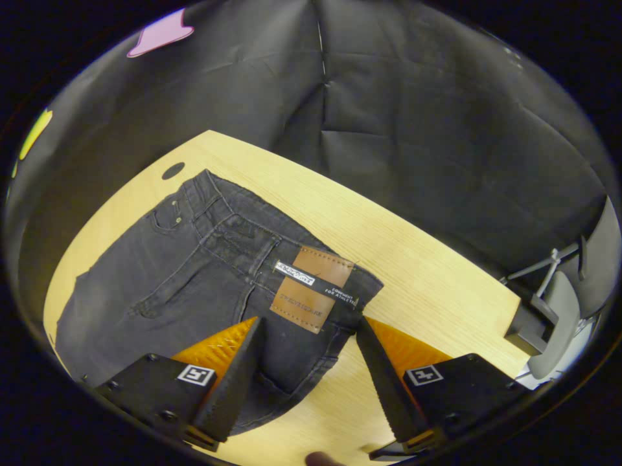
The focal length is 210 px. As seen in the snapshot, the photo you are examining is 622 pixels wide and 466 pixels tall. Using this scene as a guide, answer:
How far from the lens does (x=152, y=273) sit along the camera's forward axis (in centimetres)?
16.9

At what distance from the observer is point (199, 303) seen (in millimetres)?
143

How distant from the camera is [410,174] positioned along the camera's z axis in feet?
1.896

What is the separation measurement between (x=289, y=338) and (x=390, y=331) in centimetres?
6.6

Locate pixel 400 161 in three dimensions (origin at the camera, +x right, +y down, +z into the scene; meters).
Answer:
(0.277, -0.255, 0.573)

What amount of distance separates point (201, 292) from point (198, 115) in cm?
40.0

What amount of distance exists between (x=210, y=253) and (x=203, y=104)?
1.214 feet

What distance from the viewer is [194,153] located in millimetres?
330

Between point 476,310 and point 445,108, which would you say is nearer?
point 476,310

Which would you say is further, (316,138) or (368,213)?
(316,138)

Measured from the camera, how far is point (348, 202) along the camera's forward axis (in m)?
0.206

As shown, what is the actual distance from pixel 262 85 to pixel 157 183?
33.2 cm

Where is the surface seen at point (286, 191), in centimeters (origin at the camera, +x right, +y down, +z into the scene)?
(-2.8, -5.2, 22.5)

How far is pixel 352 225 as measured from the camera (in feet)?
0.614

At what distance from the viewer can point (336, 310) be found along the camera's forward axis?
0.408 feet

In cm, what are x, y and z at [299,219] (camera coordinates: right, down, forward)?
(-1.1, -1.4, 19.7)

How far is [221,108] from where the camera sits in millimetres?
339

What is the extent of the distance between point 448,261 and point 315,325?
128 millimetres

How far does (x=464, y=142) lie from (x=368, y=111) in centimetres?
30.3

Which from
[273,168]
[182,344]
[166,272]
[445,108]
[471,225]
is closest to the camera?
[182,344]

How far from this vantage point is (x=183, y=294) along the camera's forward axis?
0.150m

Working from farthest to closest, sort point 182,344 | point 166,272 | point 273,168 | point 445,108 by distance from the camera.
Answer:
point 445,108 > point 273,168 > point 166,272 > point 182,344

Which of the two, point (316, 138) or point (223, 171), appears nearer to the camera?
point (223, 171)
